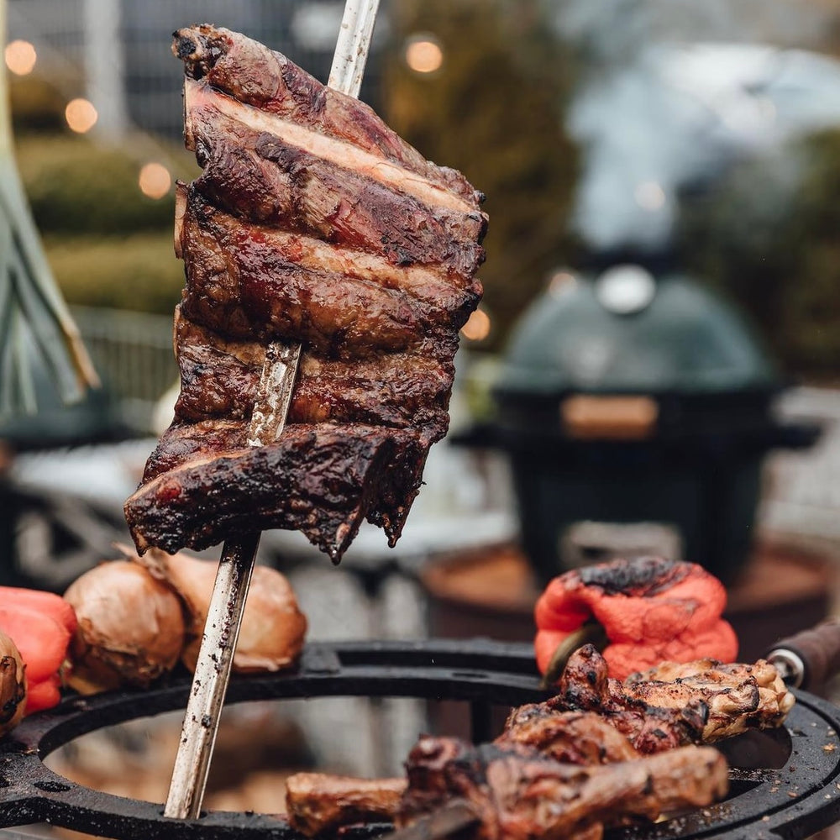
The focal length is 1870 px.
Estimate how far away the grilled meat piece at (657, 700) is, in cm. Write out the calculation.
Endpoints: (558, 694), (787, 715)
Actual size ~ 11.1 cm
Size in the image = sqrt((787 - 558)**2 + (715 - 694)**2) = 230 px
Depth = focal length * actual size / size in the image = 1870 * 11.1 / 230 = 90.2 cm
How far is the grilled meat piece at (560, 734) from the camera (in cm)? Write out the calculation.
Endpoints: (502, 732), (641, 756)
Actual size ~ 6.2 cm
Size in the image = sqrt((641 - 502)**2 + (756 - 732)**2) = 141 px
Depth = focal length * actual size / size in the image = 1870 * 6.2 / 141 = 82.2 cm
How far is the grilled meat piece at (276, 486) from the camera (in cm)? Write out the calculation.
Endpoints: (129, 497), (407, 517)
Actual size ~ 13.2 cm
Size in the image = sqrt((407 - 129)**2 + (517 - 497)**2) = 279 px
Depth = focal length * actual size / size in the image = 1870 * 13.2 / 279 = 88.5 cm
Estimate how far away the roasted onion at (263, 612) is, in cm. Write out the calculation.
Endpoints: (140, 562), (290, 585)
Actual size ~ 8.6 cm
Size in the image = sqrt((290 - 140)**2 + (585 - 562)**2) = 152 px
Depth = focal length * actual size / size in the image = 1870 * 8.6 / 152 = 105.8 cm
